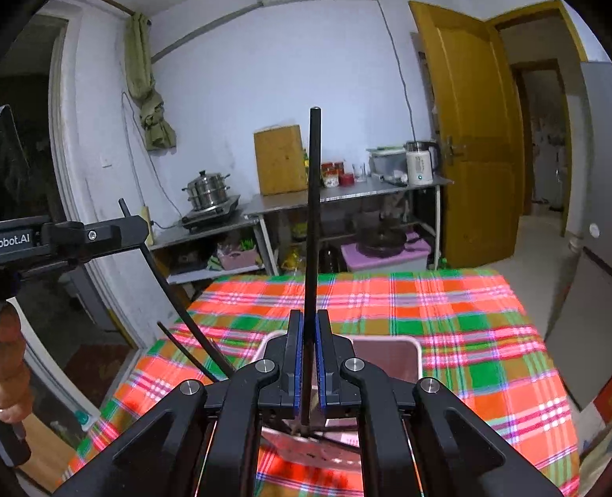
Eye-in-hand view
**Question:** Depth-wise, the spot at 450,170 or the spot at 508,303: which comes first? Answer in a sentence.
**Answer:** Of the spot at 450,170 and the spot at 508,303, the lower depth value goes to the spot at 508,303.

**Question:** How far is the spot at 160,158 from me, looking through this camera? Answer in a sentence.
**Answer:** The camera is separated from the spot at 160,158 by 1.47 metres.

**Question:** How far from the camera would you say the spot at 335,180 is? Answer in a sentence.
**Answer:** The distance between the lens and the spot at 335,180 is 1.48 metres.

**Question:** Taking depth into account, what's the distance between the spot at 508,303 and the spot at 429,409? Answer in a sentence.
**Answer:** A straight line from the spot at 508,303 to the spot at 429,409 would be 0.46 metres long.

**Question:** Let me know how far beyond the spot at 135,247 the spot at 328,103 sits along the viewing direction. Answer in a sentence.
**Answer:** How much farther the spot at 328,103 is than the spot at 135,247 from the camera: 1.28 metres.

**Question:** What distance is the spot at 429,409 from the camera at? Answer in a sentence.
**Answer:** The scene depth at the spot at 429,409 is 0.05 metres.

